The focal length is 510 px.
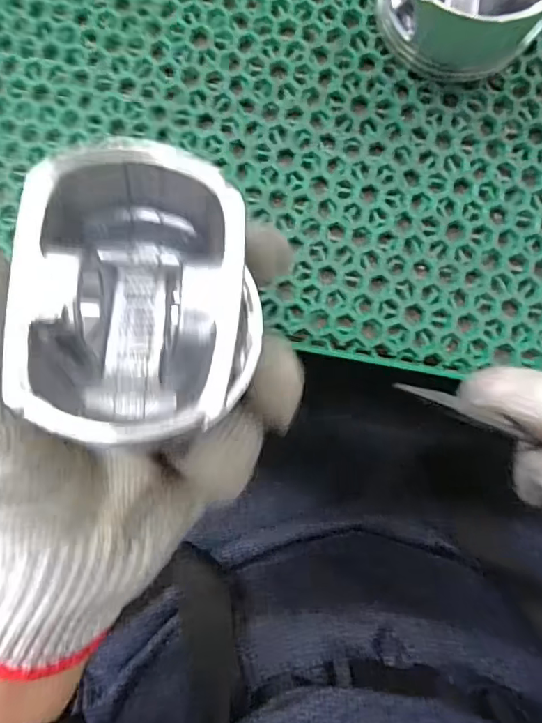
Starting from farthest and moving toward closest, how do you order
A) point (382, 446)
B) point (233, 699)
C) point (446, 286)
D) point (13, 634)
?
point (382, 446) → point (233, 699) → point (446, 286) → point (13, 634)

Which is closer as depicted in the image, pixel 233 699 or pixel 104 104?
pixel 104 104

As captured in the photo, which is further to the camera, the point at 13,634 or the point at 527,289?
the point at 527,289

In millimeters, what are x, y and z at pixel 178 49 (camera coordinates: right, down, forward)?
(-45, -153, 241)

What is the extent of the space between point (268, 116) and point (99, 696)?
37.2 cm

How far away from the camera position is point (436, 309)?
23.3cm

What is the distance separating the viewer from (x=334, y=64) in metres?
0.24

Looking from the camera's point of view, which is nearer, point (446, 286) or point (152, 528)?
point (152, 528)

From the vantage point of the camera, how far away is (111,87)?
24.1cm

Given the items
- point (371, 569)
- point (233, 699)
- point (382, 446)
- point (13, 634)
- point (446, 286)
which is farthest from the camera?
point (382, 446)

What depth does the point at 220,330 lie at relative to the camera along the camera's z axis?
0.13 m

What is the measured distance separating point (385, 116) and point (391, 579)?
275 millimetres

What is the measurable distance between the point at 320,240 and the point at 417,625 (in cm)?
21.0

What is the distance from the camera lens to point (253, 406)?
0.519 feet

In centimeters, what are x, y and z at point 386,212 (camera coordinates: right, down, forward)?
(5.4, -7.0, 23.7)

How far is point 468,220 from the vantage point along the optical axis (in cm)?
23.5

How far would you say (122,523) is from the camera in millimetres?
168

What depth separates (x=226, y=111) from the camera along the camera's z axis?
0.24m

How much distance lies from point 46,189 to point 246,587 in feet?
0.92

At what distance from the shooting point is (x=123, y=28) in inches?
9.49

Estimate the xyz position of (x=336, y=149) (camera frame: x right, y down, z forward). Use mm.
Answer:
(31, -101, 238)

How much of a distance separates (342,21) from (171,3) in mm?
85

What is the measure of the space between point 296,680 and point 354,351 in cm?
17.3
